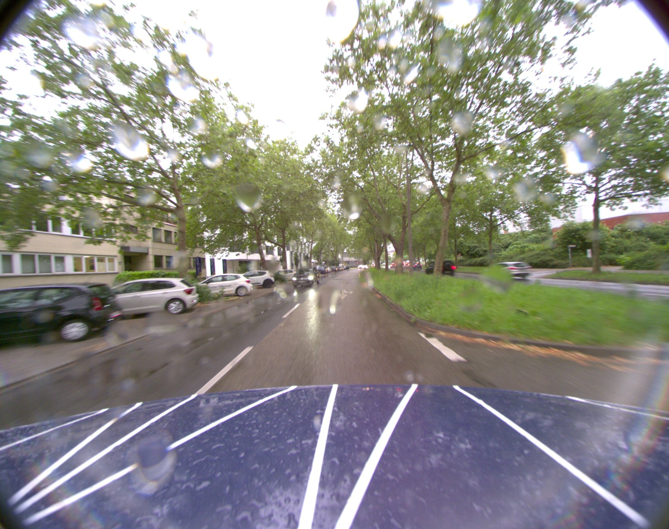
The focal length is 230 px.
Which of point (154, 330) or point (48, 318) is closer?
point (48, 318)

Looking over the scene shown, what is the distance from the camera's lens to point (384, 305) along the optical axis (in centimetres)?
963

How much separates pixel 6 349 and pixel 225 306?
20.5 feet

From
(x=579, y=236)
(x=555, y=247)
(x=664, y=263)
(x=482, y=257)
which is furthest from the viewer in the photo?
(x=482, y=257)

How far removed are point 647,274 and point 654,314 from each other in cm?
1642

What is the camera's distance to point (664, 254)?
18915 mm

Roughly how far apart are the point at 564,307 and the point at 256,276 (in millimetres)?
18457

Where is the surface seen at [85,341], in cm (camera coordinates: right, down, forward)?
(-627, 186, 589)

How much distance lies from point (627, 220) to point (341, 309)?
142 ft

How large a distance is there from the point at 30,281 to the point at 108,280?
5.08m

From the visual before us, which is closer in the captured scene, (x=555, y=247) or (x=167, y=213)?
(x=167, y=213)

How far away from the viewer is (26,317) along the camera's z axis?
5494 millimetres

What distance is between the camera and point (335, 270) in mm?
61427

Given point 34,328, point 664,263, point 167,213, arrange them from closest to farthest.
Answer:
point 34,328, point 167,213, point 664,263

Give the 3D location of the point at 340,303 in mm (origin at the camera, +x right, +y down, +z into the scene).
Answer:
(188, 1596, 10366)

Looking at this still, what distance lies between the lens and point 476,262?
45.9m

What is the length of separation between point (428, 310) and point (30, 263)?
23858mm

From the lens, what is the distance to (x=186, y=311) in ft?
34.2

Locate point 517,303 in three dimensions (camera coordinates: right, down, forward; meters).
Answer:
(5.24, 1.05, 6.79)

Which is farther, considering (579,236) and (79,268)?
(579,236)

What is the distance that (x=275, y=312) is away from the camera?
9.02 metres

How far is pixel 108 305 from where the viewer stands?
665cm

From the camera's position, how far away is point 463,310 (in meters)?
6.09
